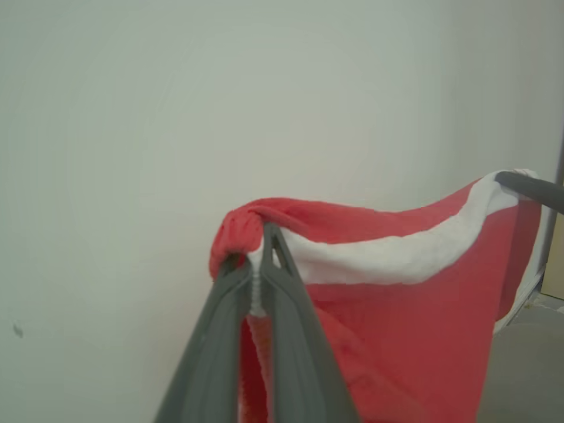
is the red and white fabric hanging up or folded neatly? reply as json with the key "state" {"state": "hanging"}
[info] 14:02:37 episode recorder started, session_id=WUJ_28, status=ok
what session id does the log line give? it's WUJ_28
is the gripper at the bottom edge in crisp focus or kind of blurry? kind of blurry
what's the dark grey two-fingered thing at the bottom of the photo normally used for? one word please gripping
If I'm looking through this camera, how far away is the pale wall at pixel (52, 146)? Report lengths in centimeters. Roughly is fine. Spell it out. seventeen centimetres
